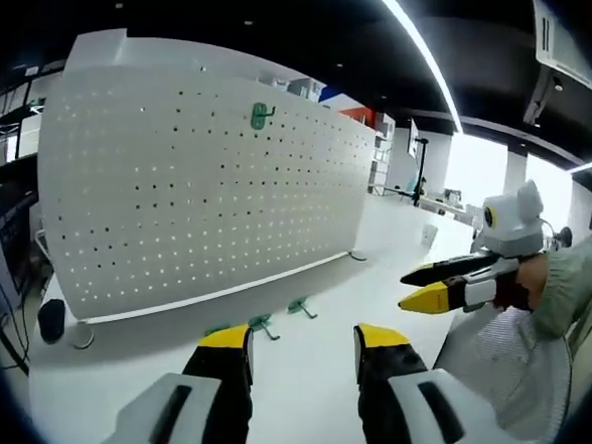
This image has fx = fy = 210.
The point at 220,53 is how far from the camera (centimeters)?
The point at 220,53 sits about 209 cm away.

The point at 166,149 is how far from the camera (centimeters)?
The point at 166,149 sits about 23 cm away.

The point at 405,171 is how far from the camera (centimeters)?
The point at 405,171 sits about 466 cm away.

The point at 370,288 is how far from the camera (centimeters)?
The point at 370,288 sits about 45 cm away.

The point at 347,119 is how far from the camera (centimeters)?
The point at 347,119 sits about 44 cm away.

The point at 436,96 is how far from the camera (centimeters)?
The point at 436,96 sits about 304 cm away.

